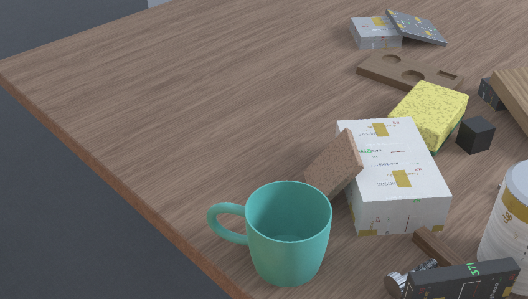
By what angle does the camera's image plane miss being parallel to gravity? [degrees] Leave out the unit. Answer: 39
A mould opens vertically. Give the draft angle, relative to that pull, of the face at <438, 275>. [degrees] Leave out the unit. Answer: 90
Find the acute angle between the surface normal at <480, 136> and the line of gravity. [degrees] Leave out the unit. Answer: 90
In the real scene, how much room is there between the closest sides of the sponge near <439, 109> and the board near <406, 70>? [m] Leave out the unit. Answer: 0.01
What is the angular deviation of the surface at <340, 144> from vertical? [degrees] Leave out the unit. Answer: 36
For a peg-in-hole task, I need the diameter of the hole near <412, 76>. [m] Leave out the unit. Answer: 0.03
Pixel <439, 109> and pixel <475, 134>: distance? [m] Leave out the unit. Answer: 0.06
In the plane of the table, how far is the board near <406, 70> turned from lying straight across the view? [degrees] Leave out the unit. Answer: 38
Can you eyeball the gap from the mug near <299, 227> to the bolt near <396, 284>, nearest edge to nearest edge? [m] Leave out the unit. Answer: 0.06
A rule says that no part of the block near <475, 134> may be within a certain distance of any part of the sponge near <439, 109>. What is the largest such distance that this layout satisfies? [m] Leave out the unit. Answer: 0.01
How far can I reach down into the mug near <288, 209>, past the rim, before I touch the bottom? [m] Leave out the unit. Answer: 0.07
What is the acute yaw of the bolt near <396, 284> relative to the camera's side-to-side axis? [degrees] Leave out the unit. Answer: 32
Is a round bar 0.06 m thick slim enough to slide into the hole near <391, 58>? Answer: nope
